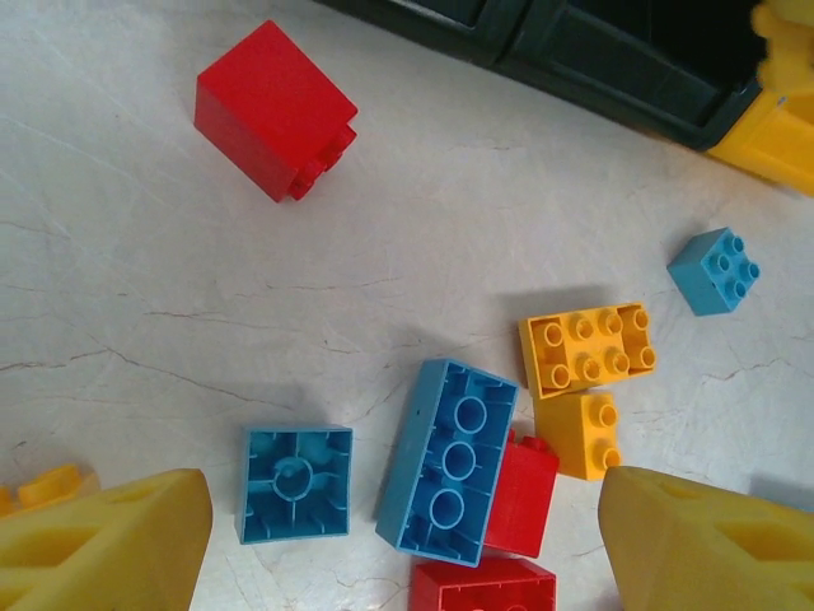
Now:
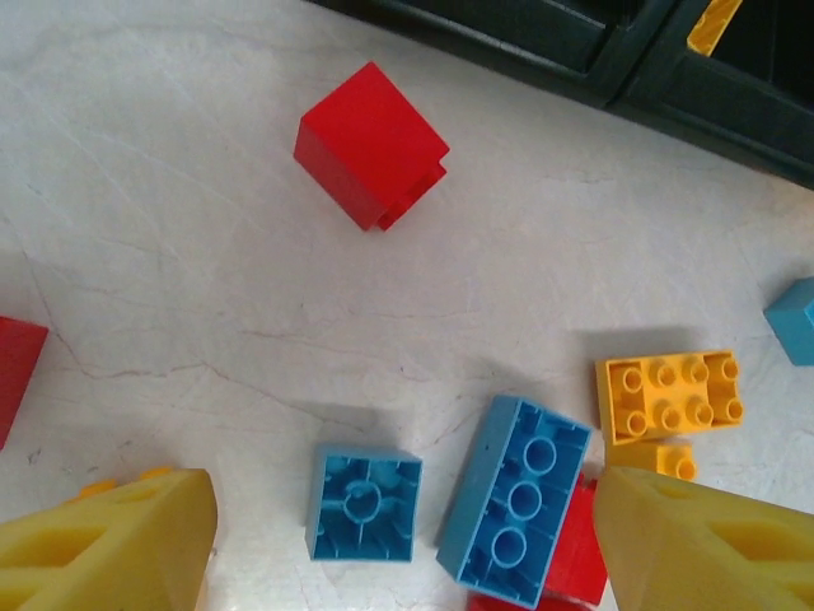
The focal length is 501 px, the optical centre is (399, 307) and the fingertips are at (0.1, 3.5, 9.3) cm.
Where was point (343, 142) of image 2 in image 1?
[245, 102]
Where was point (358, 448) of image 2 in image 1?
[285, 425]
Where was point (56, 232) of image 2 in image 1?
out of view
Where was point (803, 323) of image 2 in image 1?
[701, 276]
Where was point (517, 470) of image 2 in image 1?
[449, 432]
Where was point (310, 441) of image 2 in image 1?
[234, 423]
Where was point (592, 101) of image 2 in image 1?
[482, 58]
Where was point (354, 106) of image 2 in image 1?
[254, 65]
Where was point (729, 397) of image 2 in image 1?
[642, 346]
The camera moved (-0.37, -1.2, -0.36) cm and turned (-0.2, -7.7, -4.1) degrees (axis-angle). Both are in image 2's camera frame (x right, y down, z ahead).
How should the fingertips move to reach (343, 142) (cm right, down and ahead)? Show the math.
In image 1: (245, 102)
Lens distortion: small
With the camera's turn undone = (245, 102) rotated by (0.2, 7.7, 4.1) degrees = (330, 98)
Parallax in y = 98 - 142 = -44 px
Pixels from centre = 98 - 307 = -209 px
Depth = (focal length · move down - pixels from centre · move ahead) / parallax = (501 · (-1.2) - (-209) · (-0.36)) / (-44) = (-601.2 - 75.24) / (-44) = -676.44 / (-44) = 15.4 cm
Right of the camera = (x - centre x) · depth / focal length = (343 - 399) · 15.4 / 501 = -1.7 cm
Down from the camera = (y - centre y) · depth / focal length = (142 - 307) · 15.4 / 501 = -5.1 cm
From the fingertips = (right, down, depth) - fingertips = (-1.7, -5.1, 15.4) - (0.1, 3.5, 9.3) = (-1.8, -8.6, 6.1) cm
Between the fingers? no
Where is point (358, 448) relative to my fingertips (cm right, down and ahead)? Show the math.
In image 1: (285, 425)
Lens distortion: small
With the camera's turn undone = (285, 425) rotated by (0.2, 7.7, 4.1) degrees = (346, 415)
Parallax in y = 415 - 448 = -33 px
Pixels from centre = 415 - 307 = 108 px
Depth = (focal length · move down - pixels from centre · move ahead) / parallax = (501 · (-1.2) - 108 · (-0.36)) / (-33) = (-601.2 - (-38.88)) / (-33) = -562.32 / (-33) = 17.0 cm
Right of the camera = (x - centre x) · depth / focal length = (358 - 399) · 17.0 / 501 = -1.4 cm
Down from the camera = (y - centre y) · depth / focal length = (448 - 307) · 17.0 / 501 = 4.8 cm
From the fingertips = (right, down, depth) - fingertips = (-1.4, 4.8, 17.0) - (0.1, 3.5, 9.3) = (-1.5, 1.3, 7.7) cm
Between the fingers? no
